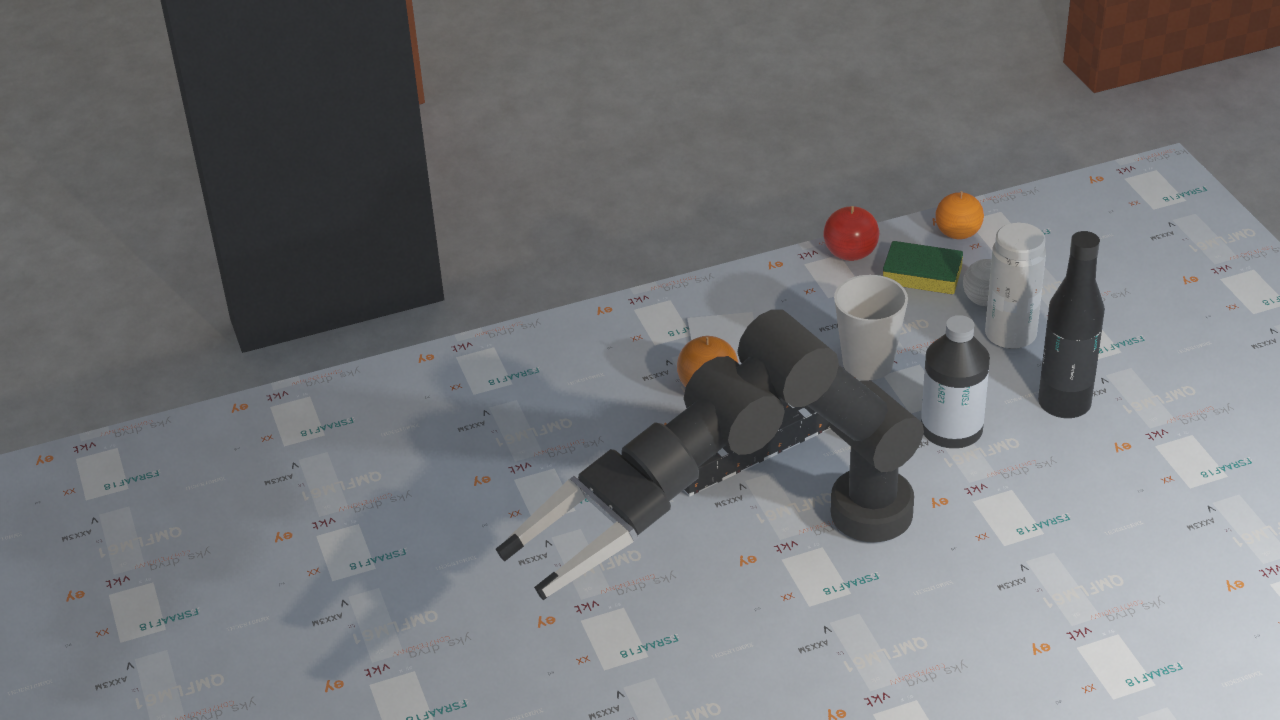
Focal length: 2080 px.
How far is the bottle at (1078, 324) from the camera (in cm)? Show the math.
Actual size: about 5.9 cm
Edges: (1047, 321), (1101, 327)
Size in pixels = sqrt((1101 - 1047)^2 + (327 - 321)^2) = 54 px
Distance from the camera = focal length * actual size / size in pixels = 2080 * 5.9 / 54 = 227.3 cm
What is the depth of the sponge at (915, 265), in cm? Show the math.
Actual size: about 9.0 cm
Edges: (885, 261), (959, 273)
Size in pixels = sqrt((959 - 885)^2 + (273 - 261)^2) = 75 px
Distance from the camera = focal length * actual size / size in pixels = 2080 * 9.0 / 75 = 249.6 cm
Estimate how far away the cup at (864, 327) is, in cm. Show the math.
Actual size: about 7.1 cm
Edges: (838, 327), (901, 327)
Size in pixels = 901 - 838 = 63 px
Distance from the camera = focal length * actual size / size in pixels = 2080 * 7.1 / 63 = 234.4 cm
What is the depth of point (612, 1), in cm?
450.8
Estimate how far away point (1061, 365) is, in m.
2.291
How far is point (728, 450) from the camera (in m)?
2.267
